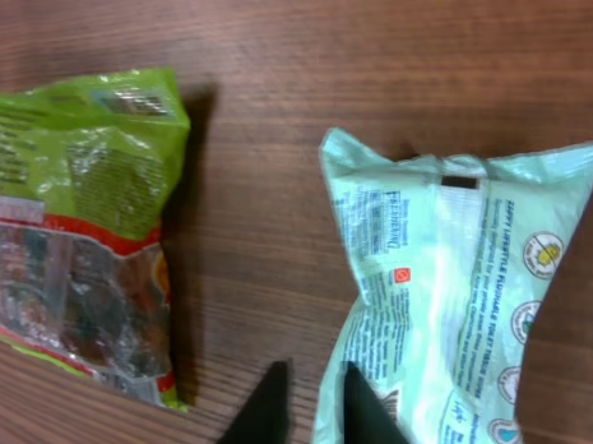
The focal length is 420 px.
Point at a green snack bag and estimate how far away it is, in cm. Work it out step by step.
Location: (82, 138)
Endpoints: (64, 80), (85, 376)
Apparent span = √((85 − 64)² + (376 − 80)²) = 297 px
Physical span ≈ 14.9 cm
Distance = focal length × physical span / apparent span = 420 × 14.9 / 297 = 21.1 cm
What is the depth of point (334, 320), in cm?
18.1
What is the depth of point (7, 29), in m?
0.230
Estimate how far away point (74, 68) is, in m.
0.215
